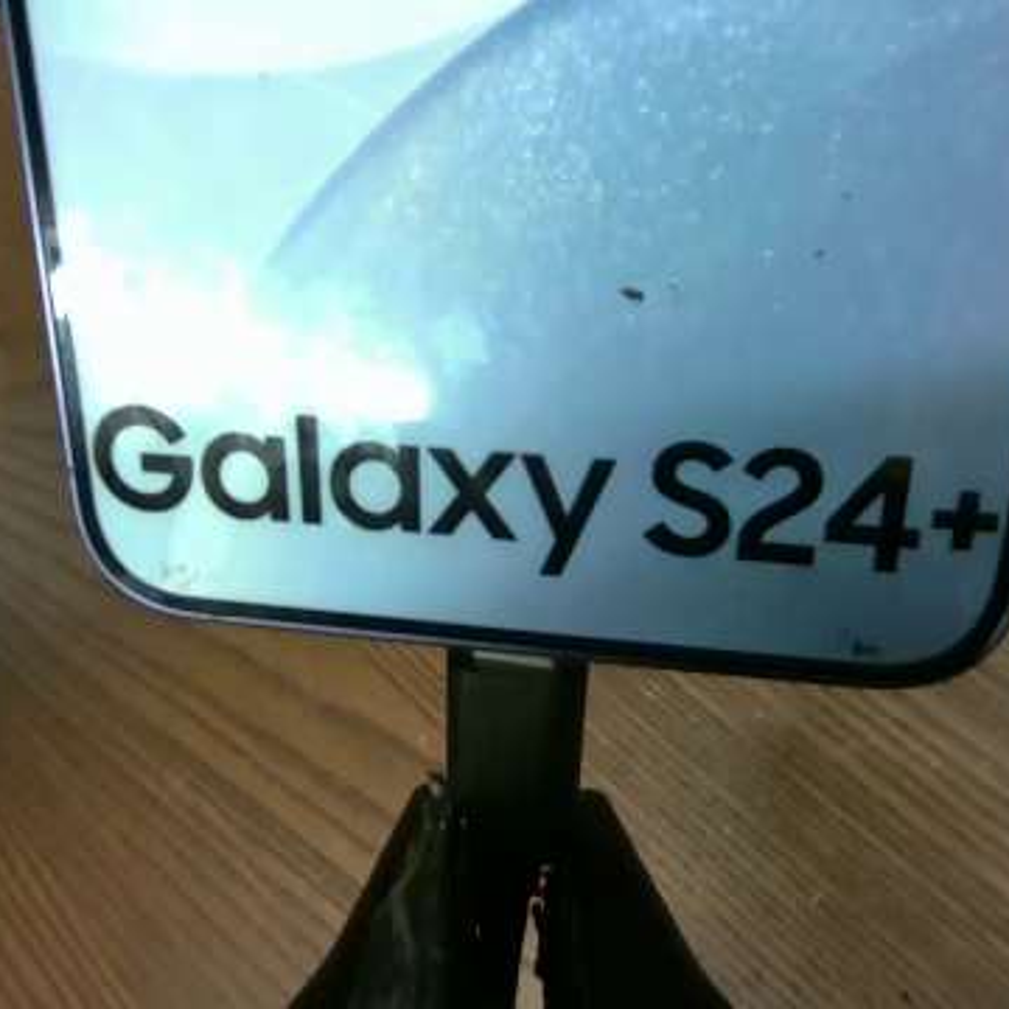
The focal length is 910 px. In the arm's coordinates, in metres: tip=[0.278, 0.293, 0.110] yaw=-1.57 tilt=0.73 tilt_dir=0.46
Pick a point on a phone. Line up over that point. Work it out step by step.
Phone: at (564, 292)
Going straight down, the gripper lands at: (742, 763)
Gap right in the picture: about 0.017 m (measured in the arm's xy plane; from this camera angle, the point appears left of the landing spot)
Gap up in the picture: about 0.042 m
Picture right, in the arm's axes = (cos(yaw), sin(yaw)) = (cos(-1.57), sin(-1.57)) = (0.001, -1.000)
Picture up, in the arm's axes = (-sin(yaw), cos(yaw)) = (1.000, 0.001)
Move = gap right * picture right + gap up * picture up = 0.017 * (0.001, -1.000) + 0.042 * (1.000, 0.001) = (0.042, -0.017) m
Goal = tip + move = (0.278, 0.293) + (0.042, -0.017) = (0.320, 0.276) m
Length of the move = sqrt(0.042^2 + (-0.017)^2) = 0.045 m
Lined up before moving (within 0.02 m)? 0.045 >= 0.02, so no
